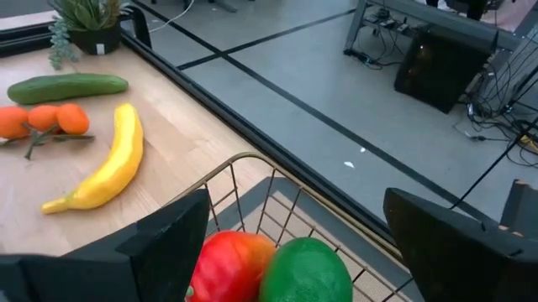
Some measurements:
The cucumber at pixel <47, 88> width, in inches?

1.4 in

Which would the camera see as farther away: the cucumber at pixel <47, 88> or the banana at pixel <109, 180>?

the cucumber

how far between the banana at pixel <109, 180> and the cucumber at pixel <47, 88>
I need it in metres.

0.232 m

